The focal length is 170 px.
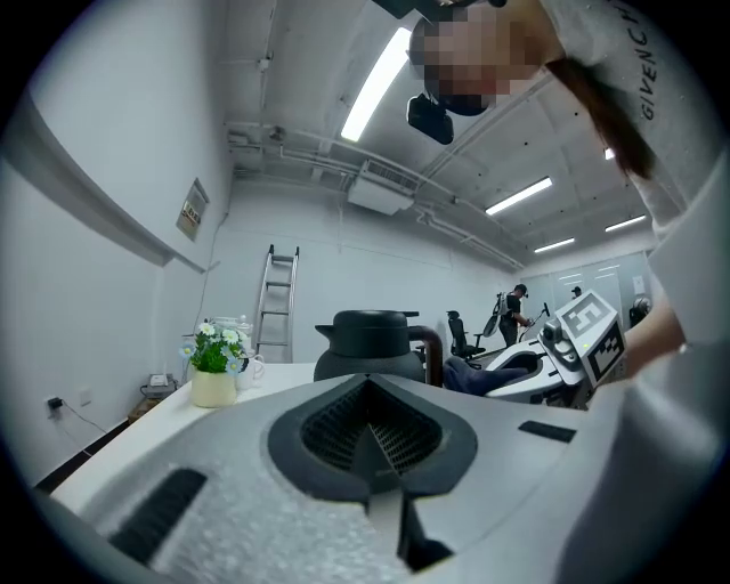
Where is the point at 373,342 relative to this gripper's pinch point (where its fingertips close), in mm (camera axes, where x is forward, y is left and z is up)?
(53, 0, 3)

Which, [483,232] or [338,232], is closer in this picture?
[338,232]

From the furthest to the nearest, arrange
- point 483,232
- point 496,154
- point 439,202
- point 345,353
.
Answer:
point 483,232
point 439,202
point 496,154
point 345,353

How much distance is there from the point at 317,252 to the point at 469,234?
3032mm

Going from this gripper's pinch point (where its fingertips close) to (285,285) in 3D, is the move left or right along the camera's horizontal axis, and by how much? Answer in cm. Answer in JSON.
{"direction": "left", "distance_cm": 101.4}

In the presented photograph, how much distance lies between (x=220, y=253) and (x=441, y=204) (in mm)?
3813

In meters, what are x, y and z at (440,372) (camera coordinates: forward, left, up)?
(0.233, -0.114, -0.123)

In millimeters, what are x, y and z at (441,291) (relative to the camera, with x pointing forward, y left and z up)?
(3387, -1593, -10)

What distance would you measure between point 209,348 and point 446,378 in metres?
0.456

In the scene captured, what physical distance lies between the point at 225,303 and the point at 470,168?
4334 mm

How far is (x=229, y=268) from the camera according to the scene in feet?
6.309

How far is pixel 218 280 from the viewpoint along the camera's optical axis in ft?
6.010

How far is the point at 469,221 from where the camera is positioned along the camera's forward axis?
3.674m

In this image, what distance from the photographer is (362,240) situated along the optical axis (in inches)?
111.41

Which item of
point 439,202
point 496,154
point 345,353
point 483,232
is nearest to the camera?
point 345,353

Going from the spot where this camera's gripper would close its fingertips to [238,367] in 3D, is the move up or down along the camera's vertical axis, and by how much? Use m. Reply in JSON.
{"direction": "down", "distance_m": 0.104}

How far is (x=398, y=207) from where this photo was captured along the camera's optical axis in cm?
271.4

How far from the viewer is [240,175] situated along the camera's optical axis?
6.641ft

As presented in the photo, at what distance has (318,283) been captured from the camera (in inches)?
94.69

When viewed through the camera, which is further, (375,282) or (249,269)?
(375,282)

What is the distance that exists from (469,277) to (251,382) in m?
4.588

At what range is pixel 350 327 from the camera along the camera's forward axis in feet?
0.558

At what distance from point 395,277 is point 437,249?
139.4 cm

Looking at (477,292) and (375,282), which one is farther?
(477,292)

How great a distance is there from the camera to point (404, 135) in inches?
74.93

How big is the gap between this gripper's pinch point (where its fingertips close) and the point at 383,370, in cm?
4.9

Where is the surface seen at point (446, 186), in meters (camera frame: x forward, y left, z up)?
(2.893, -1.599, 2.051)
